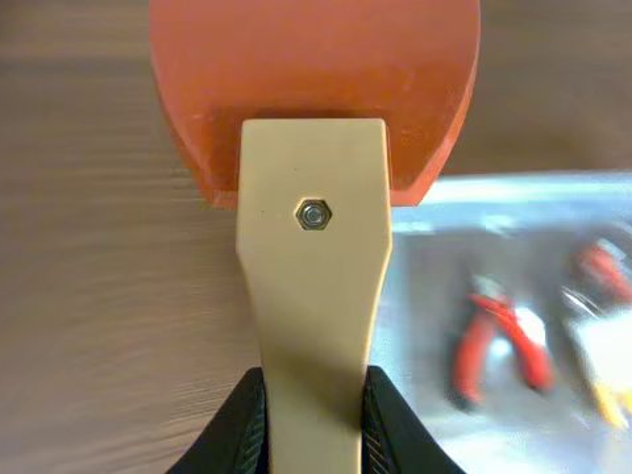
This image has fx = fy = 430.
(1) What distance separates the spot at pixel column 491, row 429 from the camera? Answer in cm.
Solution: 31.6 cm
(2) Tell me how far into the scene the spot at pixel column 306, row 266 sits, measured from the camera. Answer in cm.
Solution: 8.3 cm
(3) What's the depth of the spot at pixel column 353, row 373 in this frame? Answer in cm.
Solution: 8.3 cm
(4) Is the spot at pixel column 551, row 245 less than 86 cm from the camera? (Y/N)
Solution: Y
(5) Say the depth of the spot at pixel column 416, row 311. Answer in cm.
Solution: 31.5 cm
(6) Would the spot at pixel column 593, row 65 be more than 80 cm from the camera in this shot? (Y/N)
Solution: N
